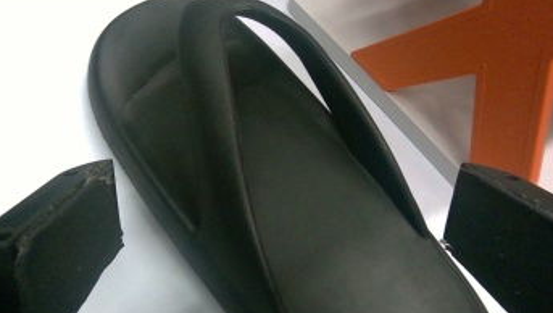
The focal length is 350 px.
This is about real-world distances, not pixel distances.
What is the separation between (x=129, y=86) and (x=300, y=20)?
146mm

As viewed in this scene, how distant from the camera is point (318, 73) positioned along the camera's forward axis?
18.6cm

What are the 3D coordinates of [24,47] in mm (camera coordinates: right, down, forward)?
(-166, -72, 217)

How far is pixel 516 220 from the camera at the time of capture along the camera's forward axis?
7.9 cm

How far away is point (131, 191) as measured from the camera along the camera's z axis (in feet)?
0.589

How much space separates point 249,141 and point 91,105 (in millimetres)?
92

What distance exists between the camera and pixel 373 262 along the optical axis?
15.8 centimetres

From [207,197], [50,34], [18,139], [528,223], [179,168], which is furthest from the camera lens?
[50,34]

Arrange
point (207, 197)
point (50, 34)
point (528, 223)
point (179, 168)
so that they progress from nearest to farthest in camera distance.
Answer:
point (528, 223), point (207, 197), point (179, 168), point (50, 34)

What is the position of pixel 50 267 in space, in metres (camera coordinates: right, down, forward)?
(-0.042, 0.021, 0.061)

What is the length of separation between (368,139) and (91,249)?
139 millimetres

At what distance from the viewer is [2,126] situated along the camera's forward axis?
185 mm

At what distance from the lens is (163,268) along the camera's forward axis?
16.2 cm

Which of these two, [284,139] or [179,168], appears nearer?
[179,168]

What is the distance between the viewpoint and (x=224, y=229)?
0.137 m

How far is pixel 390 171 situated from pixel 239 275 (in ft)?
0.290

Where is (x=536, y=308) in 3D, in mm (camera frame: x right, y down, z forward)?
(53, 31, 75)

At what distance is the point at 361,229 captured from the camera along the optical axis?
0.166 meters

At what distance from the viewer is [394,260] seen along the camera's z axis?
16.0 centimetres

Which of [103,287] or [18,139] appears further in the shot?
[18,139]

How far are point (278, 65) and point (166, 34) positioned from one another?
0.074m

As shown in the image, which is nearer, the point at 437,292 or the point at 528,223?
the point at 528,223

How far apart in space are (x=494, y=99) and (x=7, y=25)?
0.300 meters
